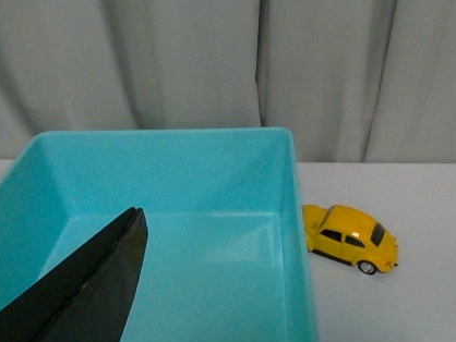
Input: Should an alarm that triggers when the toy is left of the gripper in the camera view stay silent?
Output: yes
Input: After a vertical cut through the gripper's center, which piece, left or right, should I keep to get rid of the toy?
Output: left
